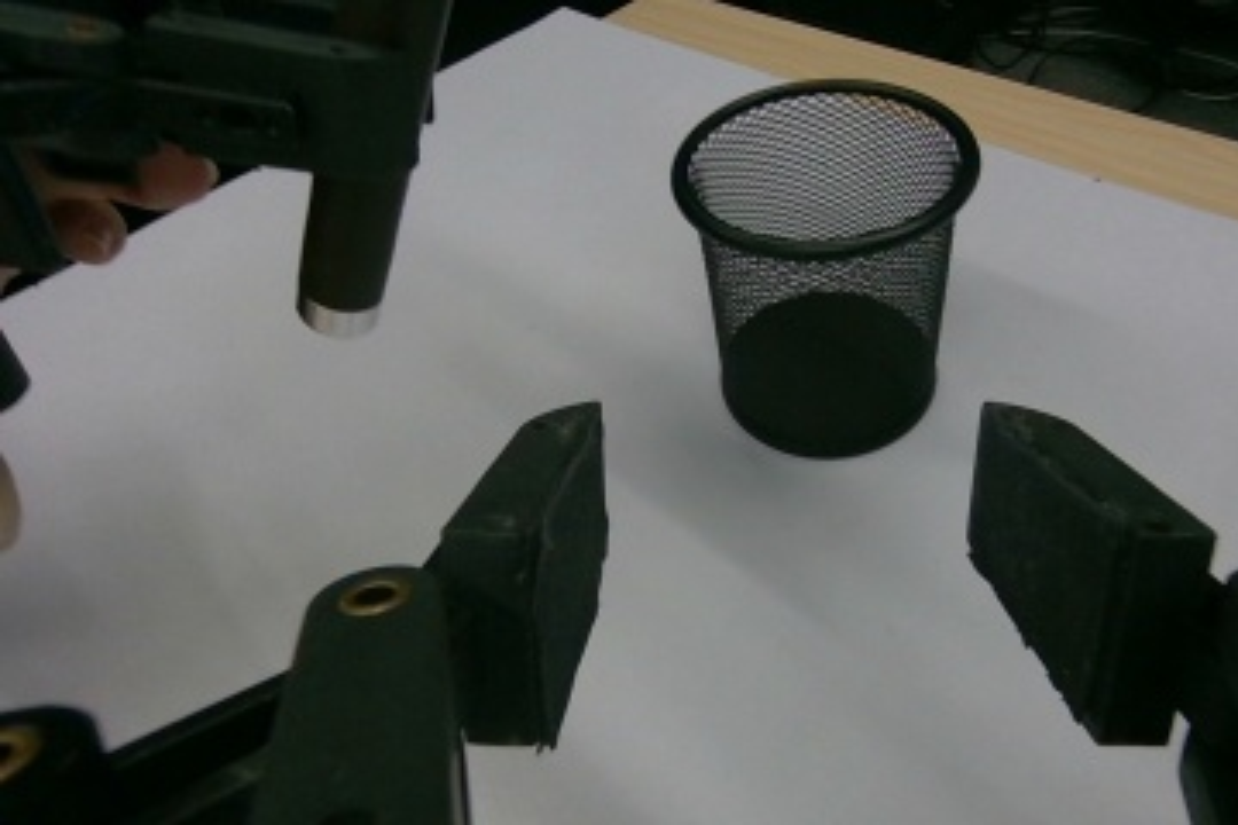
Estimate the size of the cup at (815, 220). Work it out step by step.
True size: about 12.7 cm
Edges: (769, 446), (844, 79)
Size in pixels = sqrt((844 - 769)^2 + (446 - 79)^2) = 375 px
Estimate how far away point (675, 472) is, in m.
0.274
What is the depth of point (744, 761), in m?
0.209
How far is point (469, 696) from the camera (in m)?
0.064
